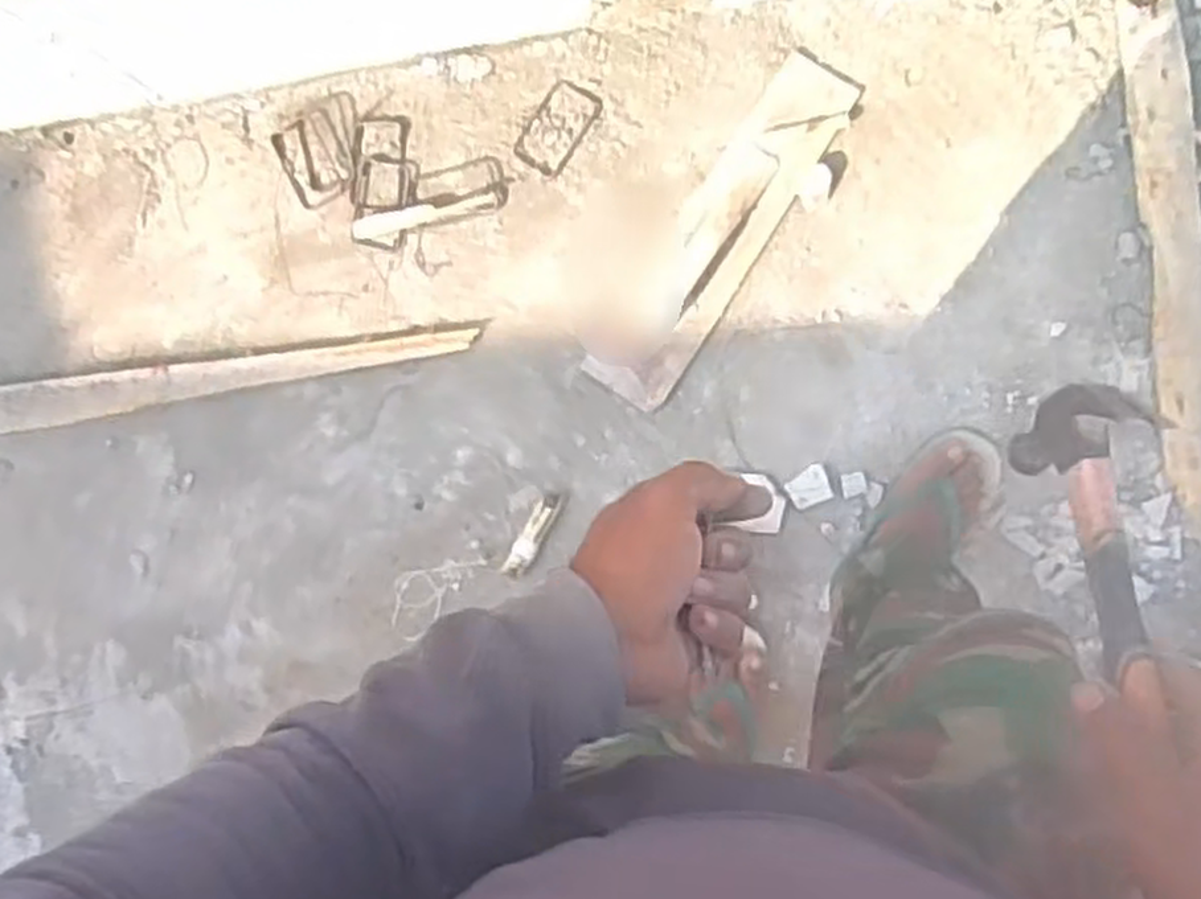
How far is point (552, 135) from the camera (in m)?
1.402
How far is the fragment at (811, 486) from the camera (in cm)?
134.0
